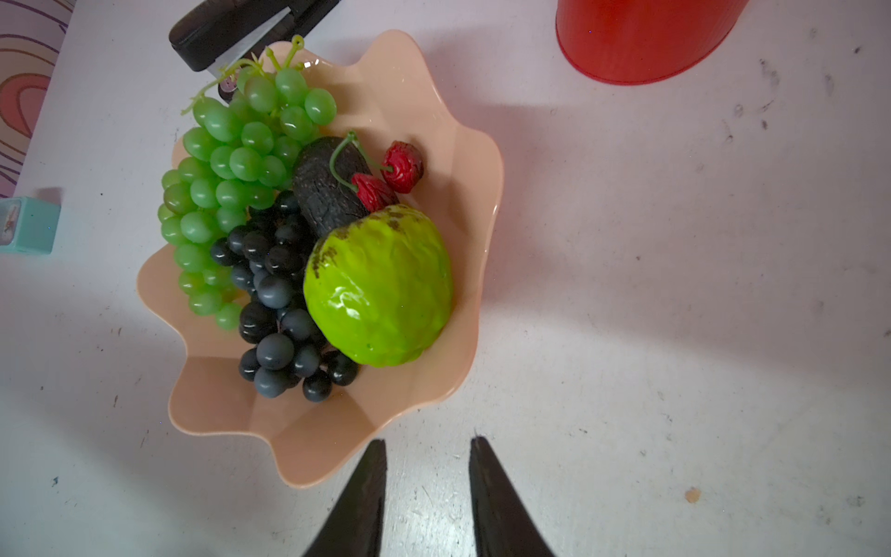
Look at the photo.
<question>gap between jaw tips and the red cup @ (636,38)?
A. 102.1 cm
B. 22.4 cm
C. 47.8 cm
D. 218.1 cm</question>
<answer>B.</answer>
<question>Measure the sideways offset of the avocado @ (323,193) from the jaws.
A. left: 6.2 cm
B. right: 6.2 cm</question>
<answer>A.</answer>
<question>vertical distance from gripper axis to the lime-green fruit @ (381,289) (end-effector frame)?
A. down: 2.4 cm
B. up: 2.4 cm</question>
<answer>B.</answer>
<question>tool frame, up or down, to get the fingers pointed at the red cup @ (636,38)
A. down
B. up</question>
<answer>B.</answer>
